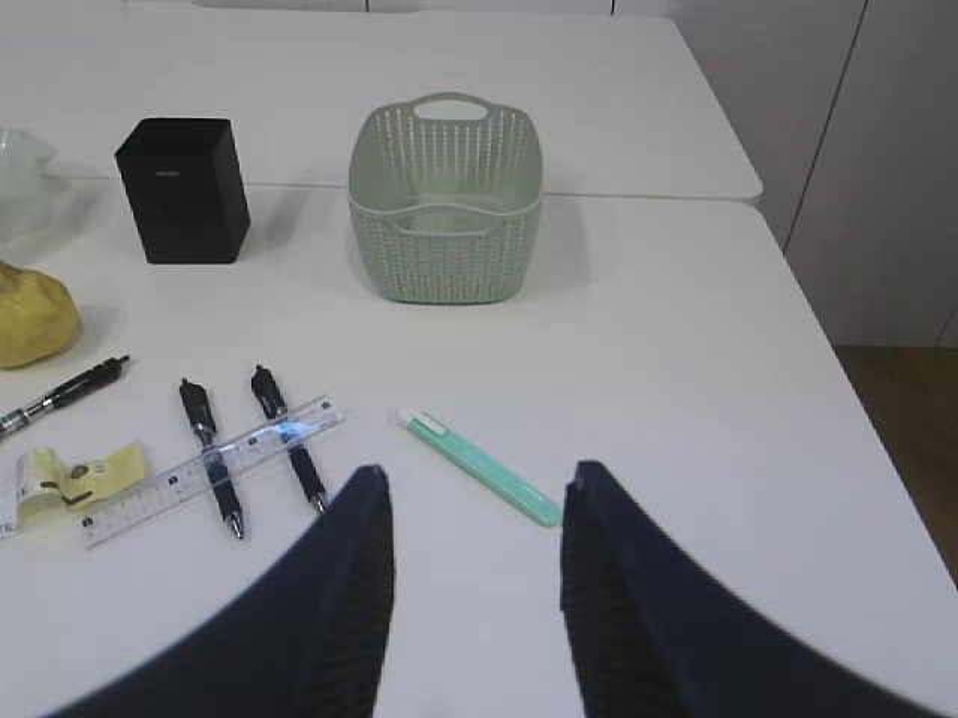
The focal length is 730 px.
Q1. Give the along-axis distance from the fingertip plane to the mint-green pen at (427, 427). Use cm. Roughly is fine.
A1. 31

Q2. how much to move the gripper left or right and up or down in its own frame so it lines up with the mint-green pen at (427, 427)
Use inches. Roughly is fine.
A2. left: 1; down: 7

